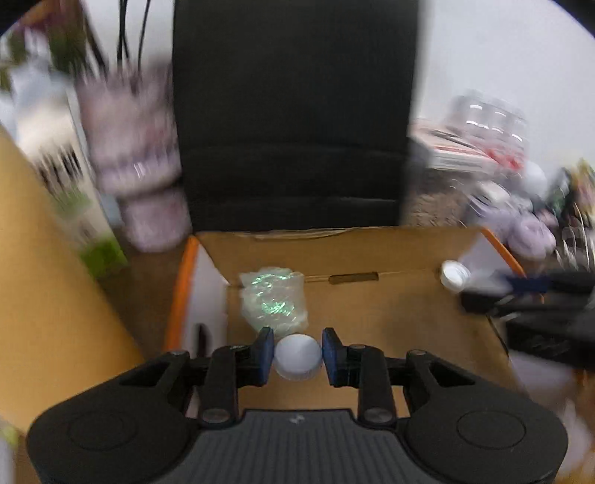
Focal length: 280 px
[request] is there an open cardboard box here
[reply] Yes.
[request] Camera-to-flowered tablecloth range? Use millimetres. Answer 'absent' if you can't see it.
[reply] absent
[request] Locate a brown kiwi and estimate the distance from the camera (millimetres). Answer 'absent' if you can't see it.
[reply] absent
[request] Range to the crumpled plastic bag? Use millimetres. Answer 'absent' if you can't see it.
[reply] The camera is separated from the crumpled plastic bag by 229 millimetres.
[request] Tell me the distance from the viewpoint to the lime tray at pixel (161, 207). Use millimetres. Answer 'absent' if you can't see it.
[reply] absent
